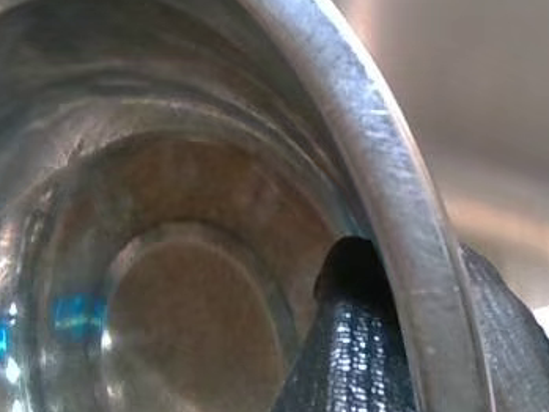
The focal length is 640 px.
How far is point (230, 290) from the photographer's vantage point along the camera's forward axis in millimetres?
129

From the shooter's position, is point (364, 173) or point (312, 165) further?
point (312, 165)

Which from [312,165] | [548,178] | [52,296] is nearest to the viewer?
[312,165]

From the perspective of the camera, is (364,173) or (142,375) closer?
(364,173)

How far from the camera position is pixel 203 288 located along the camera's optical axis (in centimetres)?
13.3

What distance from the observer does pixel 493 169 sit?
36.2 cm

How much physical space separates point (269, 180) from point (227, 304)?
0.028m

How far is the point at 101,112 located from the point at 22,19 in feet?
0.072

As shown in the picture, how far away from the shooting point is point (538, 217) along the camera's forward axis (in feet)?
1.137

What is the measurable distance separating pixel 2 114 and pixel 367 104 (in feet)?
0.323

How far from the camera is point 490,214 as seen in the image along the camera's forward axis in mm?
360

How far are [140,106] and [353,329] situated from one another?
0.077m

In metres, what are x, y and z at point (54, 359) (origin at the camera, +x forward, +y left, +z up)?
(0.153, 0.050, -0.035)

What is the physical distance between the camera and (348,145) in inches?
2.39

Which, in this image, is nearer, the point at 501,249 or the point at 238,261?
the point at 238,261

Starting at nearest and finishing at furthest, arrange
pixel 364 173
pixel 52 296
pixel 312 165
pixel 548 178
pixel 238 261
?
pixel 364 173, pixel 312 165, pixel 238 261, pixel 52 296, pixel 548 178

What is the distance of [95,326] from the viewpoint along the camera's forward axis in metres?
0.150

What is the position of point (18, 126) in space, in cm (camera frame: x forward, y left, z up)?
(13.7, 5.2, 1.6)

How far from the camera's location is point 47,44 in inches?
4.81

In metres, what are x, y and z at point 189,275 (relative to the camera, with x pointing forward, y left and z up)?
(0.134, 0.017, -0.014)

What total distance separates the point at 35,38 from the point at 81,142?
0.024m

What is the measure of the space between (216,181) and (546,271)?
0.855 feet

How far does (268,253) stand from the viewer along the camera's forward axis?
0.402 feet
